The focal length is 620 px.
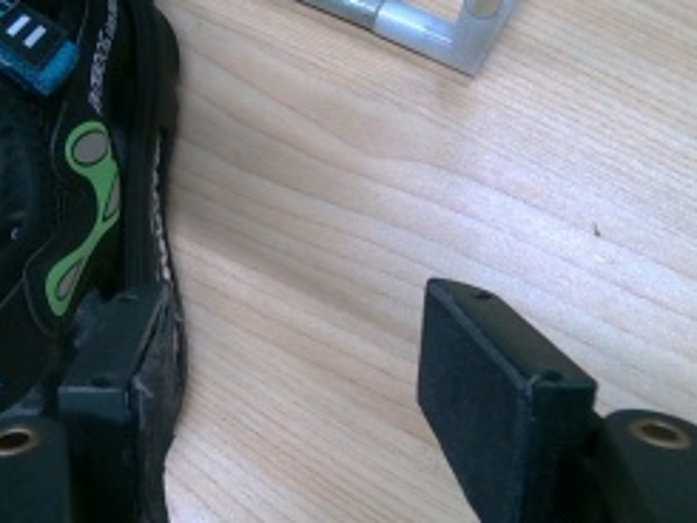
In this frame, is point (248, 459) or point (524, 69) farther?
point (524, 69)

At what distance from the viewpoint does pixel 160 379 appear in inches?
3.12

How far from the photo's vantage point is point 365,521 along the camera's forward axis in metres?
0.169

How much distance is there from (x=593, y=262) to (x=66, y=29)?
15.6 cm

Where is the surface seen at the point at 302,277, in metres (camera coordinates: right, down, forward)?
(-0.014, 0.005, 0.187)

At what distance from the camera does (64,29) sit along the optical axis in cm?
13.3

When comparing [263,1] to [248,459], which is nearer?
[248,459]

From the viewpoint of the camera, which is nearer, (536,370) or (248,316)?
(536,370)

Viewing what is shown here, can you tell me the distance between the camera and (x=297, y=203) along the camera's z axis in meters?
0.193

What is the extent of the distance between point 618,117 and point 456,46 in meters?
0.053

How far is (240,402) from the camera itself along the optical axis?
17.6 cm

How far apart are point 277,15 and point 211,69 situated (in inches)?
1.14

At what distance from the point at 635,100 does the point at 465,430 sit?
15.1 centimetres

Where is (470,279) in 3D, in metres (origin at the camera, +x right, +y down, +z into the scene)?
(0.034, 0.006, 0.188)

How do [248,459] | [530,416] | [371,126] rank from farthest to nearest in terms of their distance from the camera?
[371,126], [248,459], [530,416]

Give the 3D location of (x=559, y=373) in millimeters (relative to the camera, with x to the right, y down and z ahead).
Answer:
(24, 13, 77)

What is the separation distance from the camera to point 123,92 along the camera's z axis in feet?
0.553

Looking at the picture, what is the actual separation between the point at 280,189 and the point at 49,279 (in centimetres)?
9.0

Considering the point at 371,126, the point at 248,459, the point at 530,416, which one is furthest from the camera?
the point at 371,126

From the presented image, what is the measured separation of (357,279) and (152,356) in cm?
11.2

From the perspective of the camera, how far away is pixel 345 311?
0.605 ft

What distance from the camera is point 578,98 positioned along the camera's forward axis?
0.669 ft

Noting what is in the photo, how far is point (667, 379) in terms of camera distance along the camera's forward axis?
182 mm
